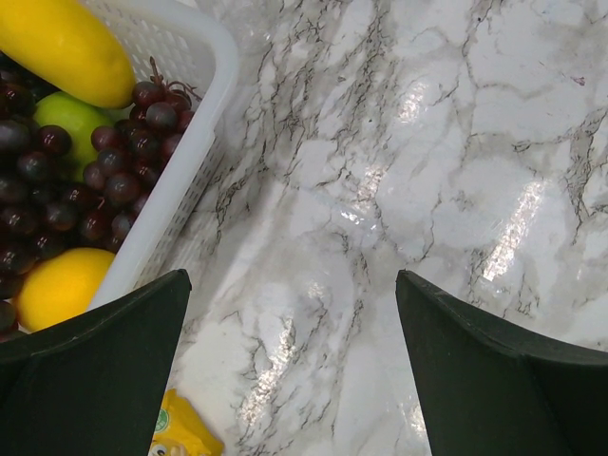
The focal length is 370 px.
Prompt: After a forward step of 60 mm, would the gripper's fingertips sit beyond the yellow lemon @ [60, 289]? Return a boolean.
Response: True

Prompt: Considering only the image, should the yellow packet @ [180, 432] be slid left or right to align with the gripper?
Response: Right

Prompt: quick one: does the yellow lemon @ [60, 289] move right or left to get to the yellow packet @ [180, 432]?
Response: Right

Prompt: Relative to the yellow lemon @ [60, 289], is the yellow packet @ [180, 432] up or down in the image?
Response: Down

